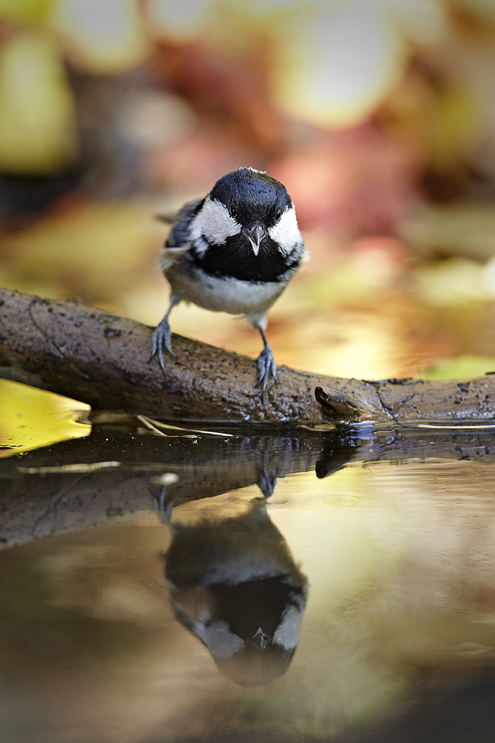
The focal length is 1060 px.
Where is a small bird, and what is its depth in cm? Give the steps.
Pixel: (232, 255)
Edge pixels: (163, 368), (258, 170)
Apparent span = sqrt((258 - 163)**2 + (368 - 170)**2) = 220 px
Real span ~ 7.3 cm
Depth = focal length * real span / apparent span = 1060 * 7.3 / 220 = 35.2 cm
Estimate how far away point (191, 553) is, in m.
0.28
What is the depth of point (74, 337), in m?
0.36
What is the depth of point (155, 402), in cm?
36.6
